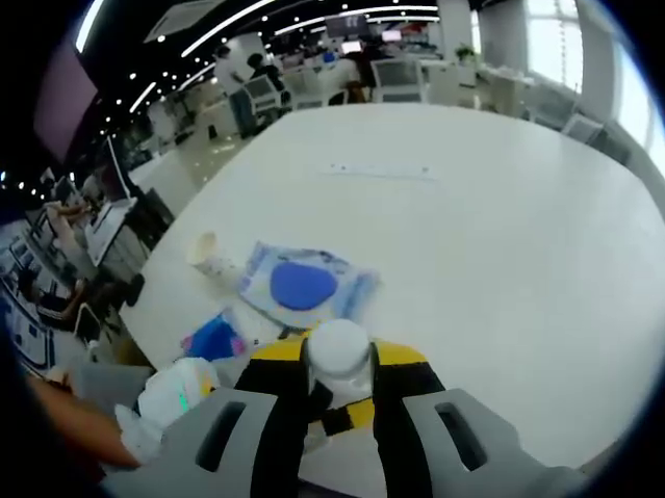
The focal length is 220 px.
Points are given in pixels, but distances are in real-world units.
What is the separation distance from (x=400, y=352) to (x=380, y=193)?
15.08 inches

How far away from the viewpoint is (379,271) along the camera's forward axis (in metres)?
0.32

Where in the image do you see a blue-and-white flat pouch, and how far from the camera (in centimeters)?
(302, 285), 32.2 centimeters

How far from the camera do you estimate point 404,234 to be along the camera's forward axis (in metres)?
0.35

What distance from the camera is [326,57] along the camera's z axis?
328.5 centimetres

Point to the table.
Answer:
(468, 207)

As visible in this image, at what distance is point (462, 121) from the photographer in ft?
1.97

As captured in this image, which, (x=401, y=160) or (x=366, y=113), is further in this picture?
(x=366, y=113)

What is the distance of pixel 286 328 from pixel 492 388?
0.29 metres

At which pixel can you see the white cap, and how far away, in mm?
[338, 350], 97 mm

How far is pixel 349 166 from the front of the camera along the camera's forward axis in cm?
51.8

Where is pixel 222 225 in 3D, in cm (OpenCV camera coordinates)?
(-27.1, -5.8, 49.4)

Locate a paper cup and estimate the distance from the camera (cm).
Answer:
(208, 257), 31.6 cm

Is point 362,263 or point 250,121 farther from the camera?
point 250,121

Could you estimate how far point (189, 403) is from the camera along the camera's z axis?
0.07m

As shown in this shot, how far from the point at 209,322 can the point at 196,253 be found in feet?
0.40

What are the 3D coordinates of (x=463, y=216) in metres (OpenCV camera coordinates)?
(0.236, -0.057, 0.345)

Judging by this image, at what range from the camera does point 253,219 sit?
0.47 metres

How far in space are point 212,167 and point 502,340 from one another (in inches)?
143.98

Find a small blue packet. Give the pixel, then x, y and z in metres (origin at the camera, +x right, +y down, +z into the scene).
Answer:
[213,337], at (-0.173, 0.129, 0.270)

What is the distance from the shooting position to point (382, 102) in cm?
174.4

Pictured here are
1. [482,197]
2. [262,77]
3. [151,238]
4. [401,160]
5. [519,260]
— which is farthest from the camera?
[262,77]
